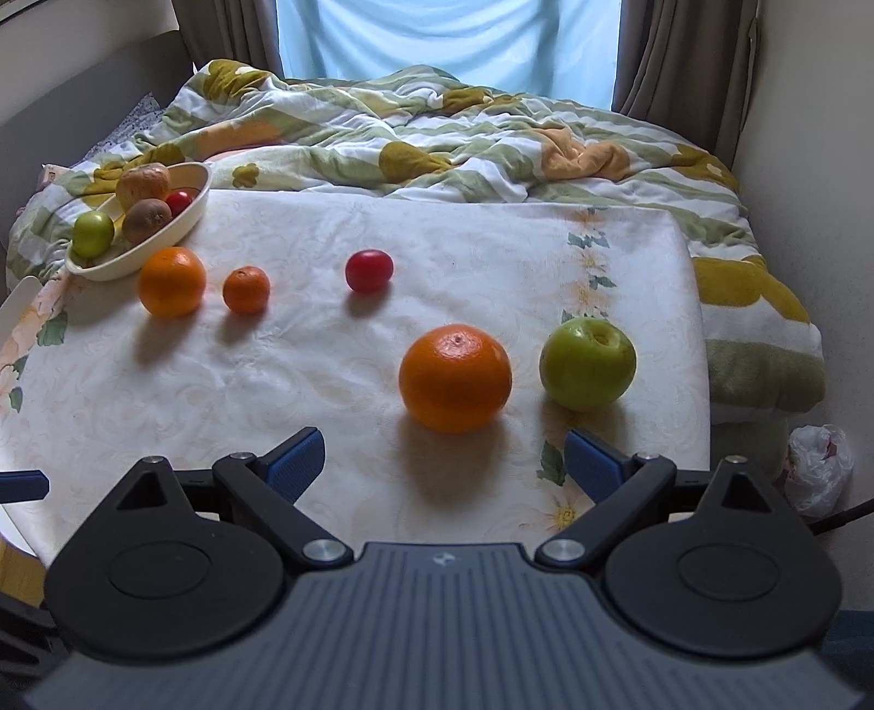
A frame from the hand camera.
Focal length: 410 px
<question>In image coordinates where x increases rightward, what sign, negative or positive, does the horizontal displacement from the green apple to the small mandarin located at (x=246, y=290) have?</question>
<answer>negative</answer>
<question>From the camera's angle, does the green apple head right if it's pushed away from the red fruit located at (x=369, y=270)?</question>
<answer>yes</answer>
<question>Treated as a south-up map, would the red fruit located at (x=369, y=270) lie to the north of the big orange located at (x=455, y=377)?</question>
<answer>no</answer>
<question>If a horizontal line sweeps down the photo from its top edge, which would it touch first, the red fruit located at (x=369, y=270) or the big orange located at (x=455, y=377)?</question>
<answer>the red fruit</answer>
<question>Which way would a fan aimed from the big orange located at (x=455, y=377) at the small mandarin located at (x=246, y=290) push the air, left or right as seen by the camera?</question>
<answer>left</answer>
